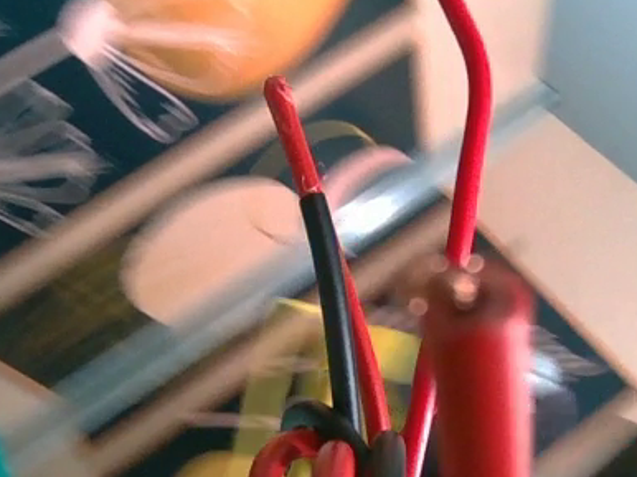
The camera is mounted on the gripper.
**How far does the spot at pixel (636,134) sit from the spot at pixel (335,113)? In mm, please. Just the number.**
1835

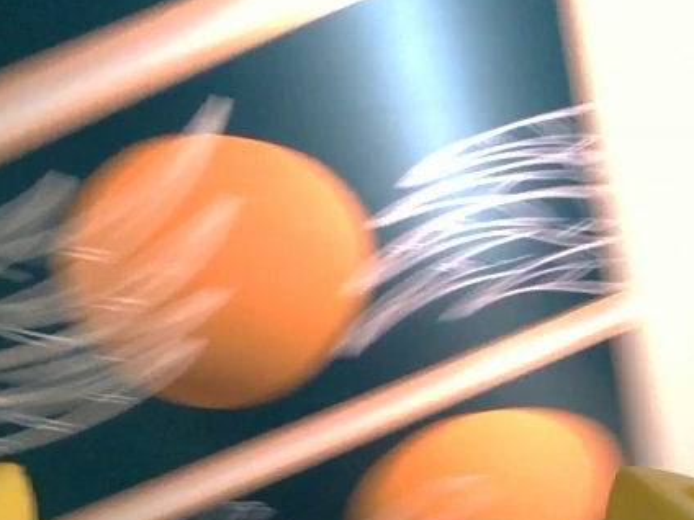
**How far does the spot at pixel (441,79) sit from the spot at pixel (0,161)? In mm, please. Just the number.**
307

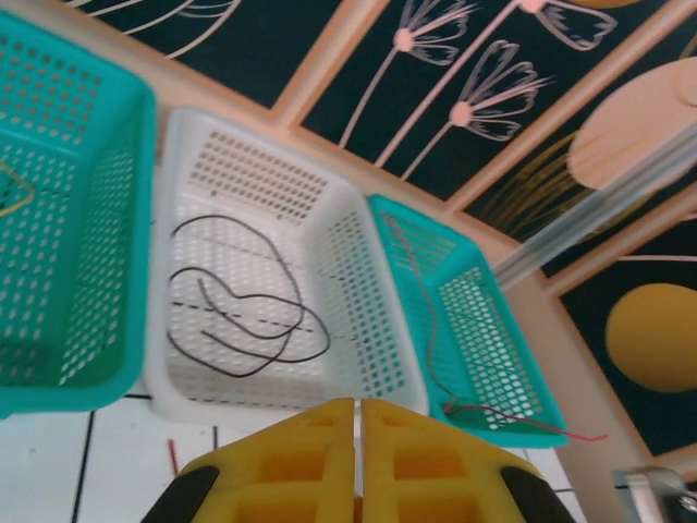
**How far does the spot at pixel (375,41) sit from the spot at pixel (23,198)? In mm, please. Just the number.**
408

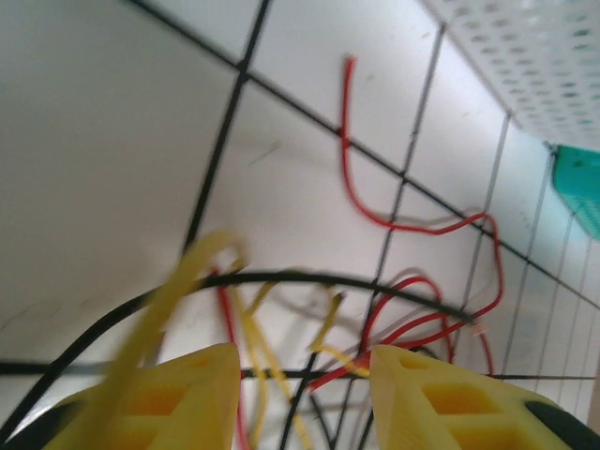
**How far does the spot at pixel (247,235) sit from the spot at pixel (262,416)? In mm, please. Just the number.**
71

